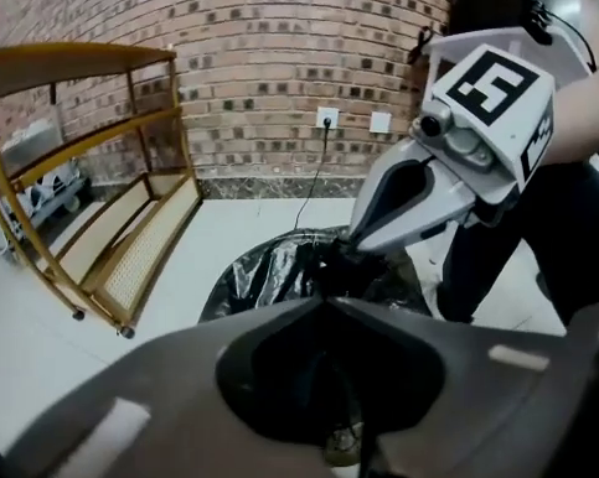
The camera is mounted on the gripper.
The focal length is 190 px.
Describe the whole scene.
A gripper in the foreground and a white gripper with a black-and-white marker reach towards a shiny black plastic bag on a pale floor. A person in dark trousers is partly visible on the right. Behind them are a brick wall with a plugged-in cord and, on the left, a wooden-coloured shelf cart on wheels.

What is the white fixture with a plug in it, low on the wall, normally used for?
It is a power outlet, used to supply electricity to devices that are plugged in.

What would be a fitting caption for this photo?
Two grippers meet at a black plastic bag in a room with a brick wall.

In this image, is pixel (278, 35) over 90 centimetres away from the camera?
no

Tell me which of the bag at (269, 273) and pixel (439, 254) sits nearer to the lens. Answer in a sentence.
Checking the bag at (269, 273) against pixel (439, 254), the one with less depth is the bag at (269, 273).

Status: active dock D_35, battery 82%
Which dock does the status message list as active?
D_35

